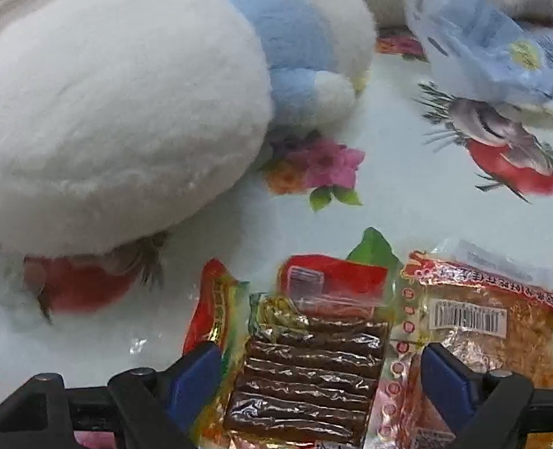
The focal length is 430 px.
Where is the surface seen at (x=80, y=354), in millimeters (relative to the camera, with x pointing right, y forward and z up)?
(-83, 161, -52)

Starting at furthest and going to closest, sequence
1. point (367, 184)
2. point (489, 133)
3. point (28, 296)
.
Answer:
point (489, 133) > point (367, 184) > point (28, 296)

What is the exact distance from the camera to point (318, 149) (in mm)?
238

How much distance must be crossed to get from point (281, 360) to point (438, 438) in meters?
0.065

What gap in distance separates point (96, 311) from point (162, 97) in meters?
0.098

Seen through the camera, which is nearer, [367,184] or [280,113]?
[280,113]

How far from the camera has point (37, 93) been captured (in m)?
0.115

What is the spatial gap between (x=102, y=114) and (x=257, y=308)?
0.296 ft

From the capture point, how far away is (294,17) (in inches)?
7.16

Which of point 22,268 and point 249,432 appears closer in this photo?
point 249,432

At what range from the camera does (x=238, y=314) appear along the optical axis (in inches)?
6.38

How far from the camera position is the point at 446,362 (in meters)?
0.115

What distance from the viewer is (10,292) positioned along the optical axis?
17.7cm

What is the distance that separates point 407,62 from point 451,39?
0.132ft

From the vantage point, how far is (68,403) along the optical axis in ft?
0.267

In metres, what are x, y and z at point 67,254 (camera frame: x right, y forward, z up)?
(-0.079, 0.151, -0.010)

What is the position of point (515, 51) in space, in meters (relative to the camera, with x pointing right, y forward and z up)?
(0.195, 0.303, 0.149)

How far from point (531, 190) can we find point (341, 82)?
13.3cm

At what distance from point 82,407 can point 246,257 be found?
4.52 inches

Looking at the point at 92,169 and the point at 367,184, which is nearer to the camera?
the point at 92,169

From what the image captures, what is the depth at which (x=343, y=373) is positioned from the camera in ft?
0.489

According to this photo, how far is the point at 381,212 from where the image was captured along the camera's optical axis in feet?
0.693

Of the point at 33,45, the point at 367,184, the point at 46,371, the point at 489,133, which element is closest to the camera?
the point at 33,45
